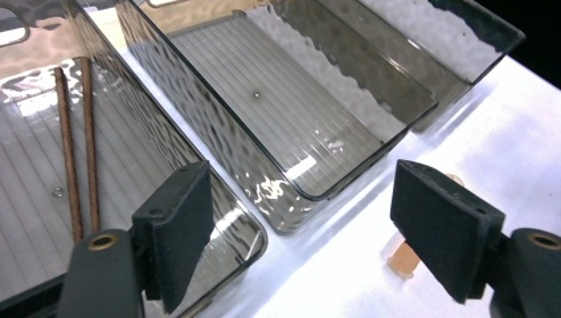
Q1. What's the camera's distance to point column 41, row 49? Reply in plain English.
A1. 9.8 in or so.

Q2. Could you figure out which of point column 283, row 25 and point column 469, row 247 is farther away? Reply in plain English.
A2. It's point column 283, row 25.

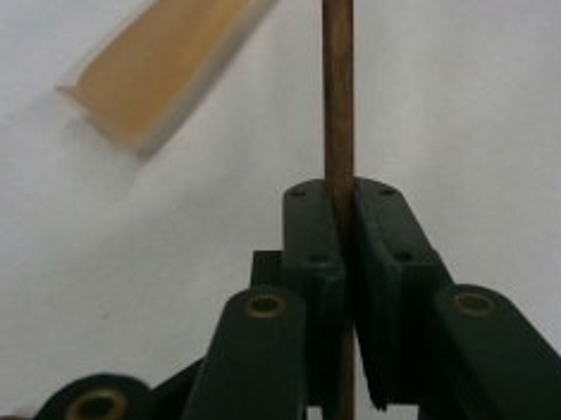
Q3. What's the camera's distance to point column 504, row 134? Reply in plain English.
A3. 5.5 in or so.

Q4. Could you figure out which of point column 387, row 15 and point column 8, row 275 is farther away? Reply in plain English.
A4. It's point column 387, row 15.

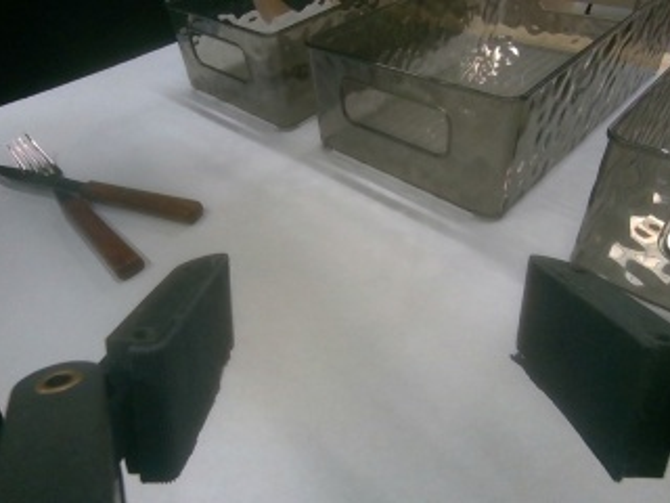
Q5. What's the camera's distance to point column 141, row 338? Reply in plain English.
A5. 2.6 in or so.

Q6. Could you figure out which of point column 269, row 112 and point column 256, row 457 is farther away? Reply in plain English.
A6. It's point column 269, row 112.

